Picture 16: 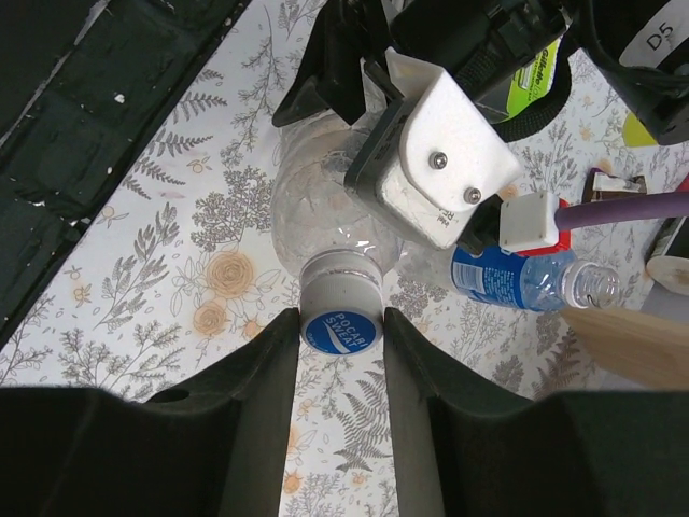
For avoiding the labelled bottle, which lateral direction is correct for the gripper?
left
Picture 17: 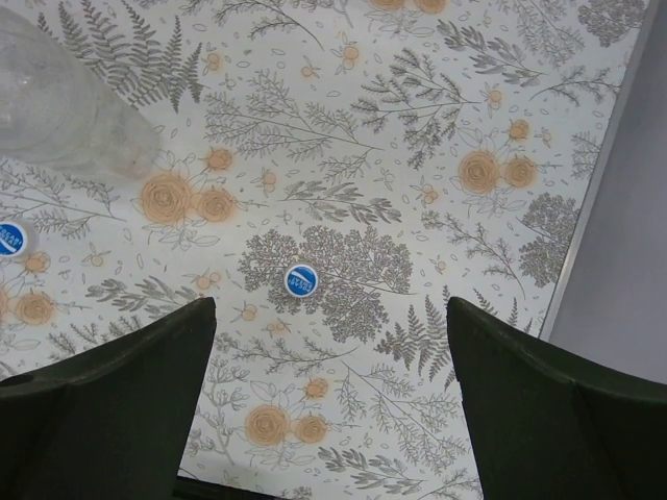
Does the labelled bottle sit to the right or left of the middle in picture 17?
left
